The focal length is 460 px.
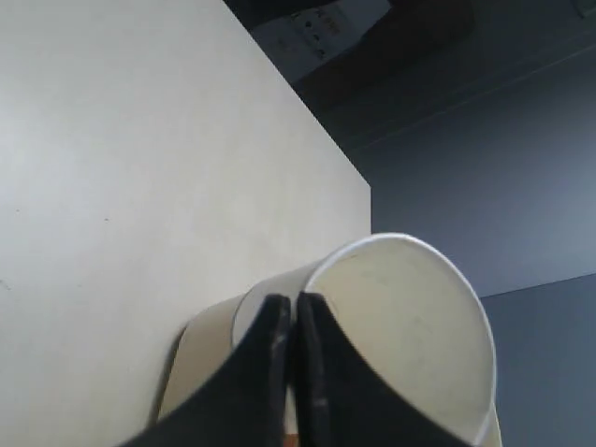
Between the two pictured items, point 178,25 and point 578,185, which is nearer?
point 178,25

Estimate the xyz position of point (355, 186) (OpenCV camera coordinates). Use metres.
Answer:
(0.083, -0.054, 0.669)

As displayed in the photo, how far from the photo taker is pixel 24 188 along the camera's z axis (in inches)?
10.32

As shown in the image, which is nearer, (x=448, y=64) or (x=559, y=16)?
(x=559, y=16)

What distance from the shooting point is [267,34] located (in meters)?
1.327

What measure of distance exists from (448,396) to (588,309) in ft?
2.396

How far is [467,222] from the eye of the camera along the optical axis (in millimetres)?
1064

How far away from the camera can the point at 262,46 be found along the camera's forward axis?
1.358 m

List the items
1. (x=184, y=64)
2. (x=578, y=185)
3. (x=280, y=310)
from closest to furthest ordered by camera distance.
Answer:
(x=280, y=310), (x=184, y=64), (x=578, y=185)

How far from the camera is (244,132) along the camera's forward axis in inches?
18.44

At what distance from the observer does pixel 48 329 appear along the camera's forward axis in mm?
252

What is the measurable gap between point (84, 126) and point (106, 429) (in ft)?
0.618

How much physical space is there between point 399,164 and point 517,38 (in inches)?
19.68

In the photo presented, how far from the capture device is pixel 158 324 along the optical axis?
1.027ft

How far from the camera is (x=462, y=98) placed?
4.363 ft

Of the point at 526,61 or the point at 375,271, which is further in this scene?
the point at 526,61

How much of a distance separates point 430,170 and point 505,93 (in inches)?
11.39

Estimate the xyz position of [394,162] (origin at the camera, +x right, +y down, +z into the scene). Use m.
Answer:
(0.284, -0.181, 1.353)

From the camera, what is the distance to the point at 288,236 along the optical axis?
0.479m

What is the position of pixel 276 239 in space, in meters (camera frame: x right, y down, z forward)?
(-0.021, 0.016, 0.459)

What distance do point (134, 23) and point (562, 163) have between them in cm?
94.9

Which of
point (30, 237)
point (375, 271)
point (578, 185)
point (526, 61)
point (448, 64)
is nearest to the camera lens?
point (375, 271)

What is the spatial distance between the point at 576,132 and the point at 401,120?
52.1 centimetres
